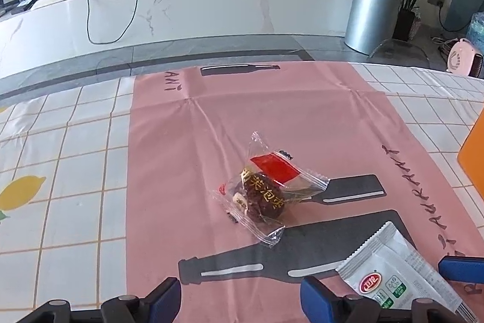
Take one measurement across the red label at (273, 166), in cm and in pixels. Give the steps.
Physical size ≈ 2.5 cm
Opposite edges: (260, 156), (291, 179)
Apparent size = √((291 − 260)² + (179 − 156)²) = 39 px
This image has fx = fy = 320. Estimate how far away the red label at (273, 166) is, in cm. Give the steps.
Depth = focal length × physical size ÷ apparent size = 320 × 2.5 ÷ 39 = 20.5 cm
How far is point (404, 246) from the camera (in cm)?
20.5
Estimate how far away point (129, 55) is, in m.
1.268
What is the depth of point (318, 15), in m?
1.413
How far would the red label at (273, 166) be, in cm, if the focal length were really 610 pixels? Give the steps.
Depth = focal length × physical size ÷ apparent size = 610 × 2.5 ÷ 39 = 39.1 cm
